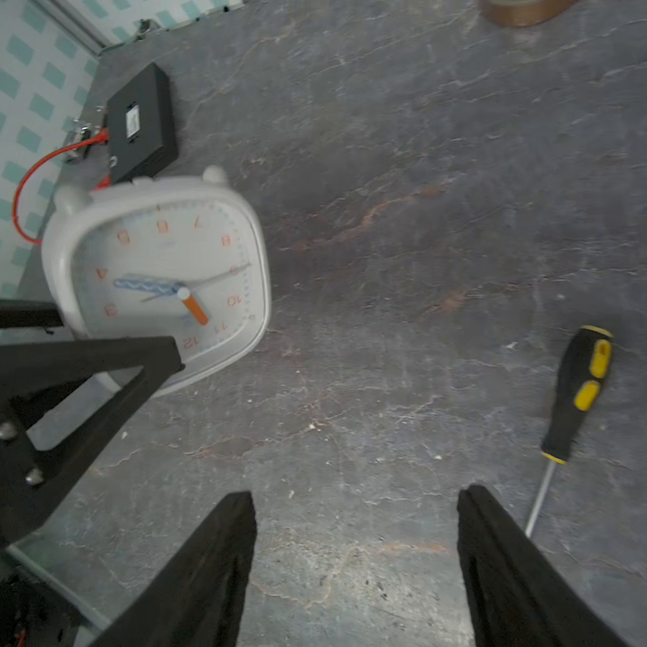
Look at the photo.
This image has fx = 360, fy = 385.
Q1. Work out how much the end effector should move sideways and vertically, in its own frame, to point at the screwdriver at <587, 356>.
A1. right by 146mm; down by 37mm

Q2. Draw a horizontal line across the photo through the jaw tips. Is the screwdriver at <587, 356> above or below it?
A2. above

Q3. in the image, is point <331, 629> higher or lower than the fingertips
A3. lower

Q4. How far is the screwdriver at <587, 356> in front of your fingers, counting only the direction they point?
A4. 133mm

